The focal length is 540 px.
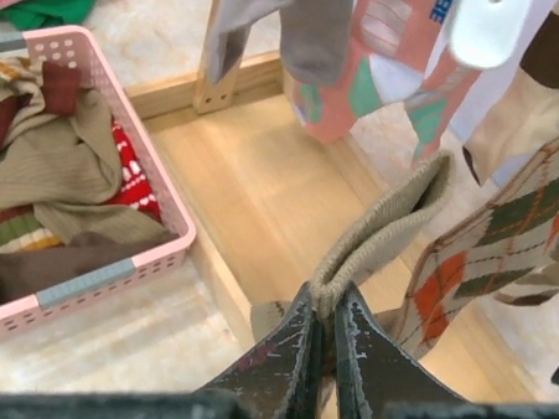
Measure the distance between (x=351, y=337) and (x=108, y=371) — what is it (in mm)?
470

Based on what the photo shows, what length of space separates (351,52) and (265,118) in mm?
263

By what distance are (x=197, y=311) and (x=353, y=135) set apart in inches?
11.97

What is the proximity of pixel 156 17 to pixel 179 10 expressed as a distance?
3.7 cm

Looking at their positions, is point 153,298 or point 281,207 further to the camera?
point 281,207

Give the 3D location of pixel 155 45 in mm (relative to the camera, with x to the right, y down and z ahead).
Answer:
(-162, -219, 743)

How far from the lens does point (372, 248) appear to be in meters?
0.131

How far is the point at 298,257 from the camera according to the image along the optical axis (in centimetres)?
61.7

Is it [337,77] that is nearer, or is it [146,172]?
[337,77]

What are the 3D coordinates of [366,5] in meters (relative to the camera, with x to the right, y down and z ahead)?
(0.070, -0.163, 0.426)

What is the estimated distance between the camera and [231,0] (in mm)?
406

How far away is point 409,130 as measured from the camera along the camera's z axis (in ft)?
2.457

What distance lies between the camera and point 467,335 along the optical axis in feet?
1.976

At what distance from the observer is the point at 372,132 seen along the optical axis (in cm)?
73.3

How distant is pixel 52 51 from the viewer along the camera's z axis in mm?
613

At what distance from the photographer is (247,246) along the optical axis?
613 millimetres

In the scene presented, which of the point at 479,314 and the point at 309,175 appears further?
the point at 309,175
